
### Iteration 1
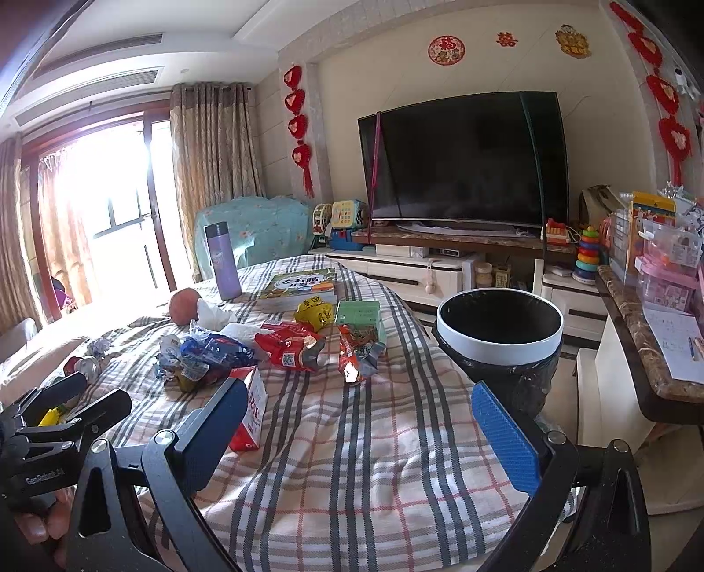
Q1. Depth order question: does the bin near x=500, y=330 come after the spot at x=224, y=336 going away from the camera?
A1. Yep

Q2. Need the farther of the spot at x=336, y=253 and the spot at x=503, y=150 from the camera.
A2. spot at x=336, y=253

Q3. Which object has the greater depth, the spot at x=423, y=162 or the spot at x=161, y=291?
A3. spot at x=161, y=291

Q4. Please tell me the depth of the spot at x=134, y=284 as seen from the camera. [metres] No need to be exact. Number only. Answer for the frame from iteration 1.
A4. 2.7


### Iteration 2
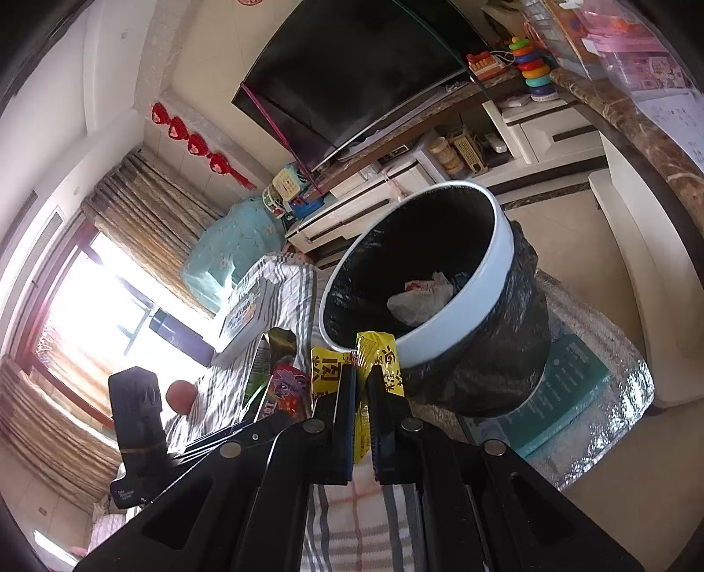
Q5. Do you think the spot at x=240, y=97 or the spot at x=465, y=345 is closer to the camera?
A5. spot at x=465, y=345

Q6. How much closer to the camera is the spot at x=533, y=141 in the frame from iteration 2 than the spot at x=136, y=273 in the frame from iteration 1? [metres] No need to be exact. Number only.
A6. 2.0

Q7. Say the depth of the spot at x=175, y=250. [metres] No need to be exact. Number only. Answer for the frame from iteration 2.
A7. 2.1

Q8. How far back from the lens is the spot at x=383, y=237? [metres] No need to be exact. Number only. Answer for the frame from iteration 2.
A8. 0.3

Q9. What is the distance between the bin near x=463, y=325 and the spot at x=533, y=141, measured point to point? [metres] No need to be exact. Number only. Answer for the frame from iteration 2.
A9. 0.9

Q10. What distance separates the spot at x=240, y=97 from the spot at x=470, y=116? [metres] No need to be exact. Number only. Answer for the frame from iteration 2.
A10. 1.2

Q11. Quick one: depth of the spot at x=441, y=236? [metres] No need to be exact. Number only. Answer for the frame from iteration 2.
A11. 0.3

